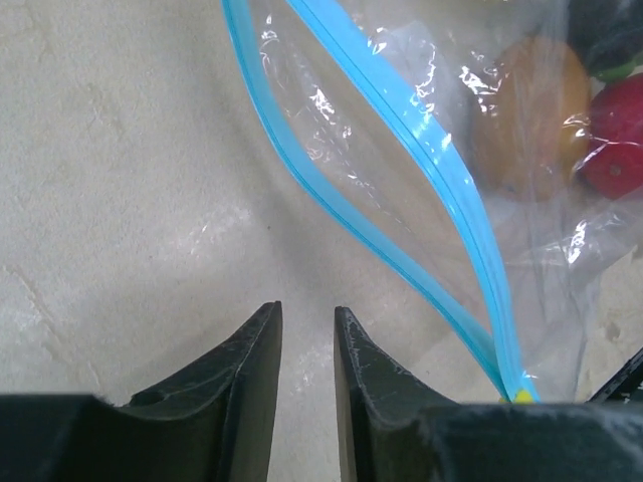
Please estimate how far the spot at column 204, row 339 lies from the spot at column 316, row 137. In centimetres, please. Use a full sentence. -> The Euclidean distance from the spot at column 204, row 339 to the spot at column 316, row 137 measures 11.1 centimeters.
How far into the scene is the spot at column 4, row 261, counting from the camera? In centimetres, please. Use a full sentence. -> From where the picture was taken, the spot at column 4, row 261 is about 16.9 centimeters away.
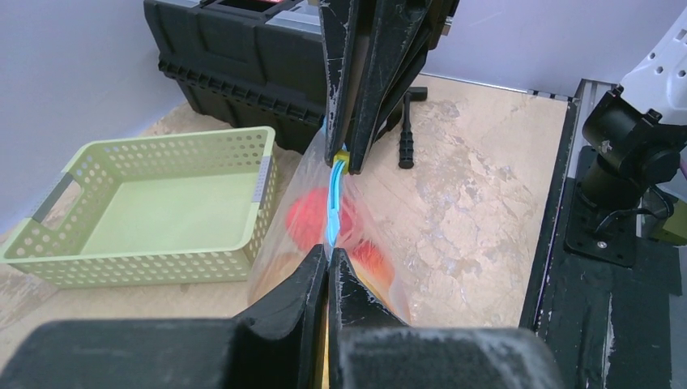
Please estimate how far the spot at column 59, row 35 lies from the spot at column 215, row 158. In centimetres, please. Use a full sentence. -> The Euclidean distance from the spot at column 59, row 35 to the spot at column 215, row 158 measures 30.5 centimeters.
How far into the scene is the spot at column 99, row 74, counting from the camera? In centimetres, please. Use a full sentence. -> From where the picture was taken, the spot at column 99, row 74 is about 59.6 centimeters away.
